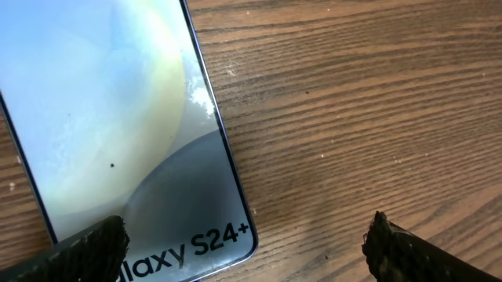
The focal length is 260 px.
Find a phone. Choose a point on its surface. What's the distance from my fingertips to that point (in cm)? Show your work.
Where the fingertips would meet: at (249, 231), depth ≈ 9.5 cm
Phone: at (108, 104), depth ≈ 9.9 cm
Ahead = object depth - fingertip depth = 9.9 - 9.5 = 0.4 cm
Right of the fingertips ≈ -5.5 cm
Down from the fingertips ≈ -4.8 cm
Straight-line distance = √(ahead² + right² + down²) = √(0.4² + (-5.5)² + (-4.8)²) = 7.3 cm
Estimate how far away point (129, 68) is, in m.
0.100
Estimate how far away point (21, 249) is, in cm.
10.0
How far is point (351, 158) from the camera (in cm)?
12.9
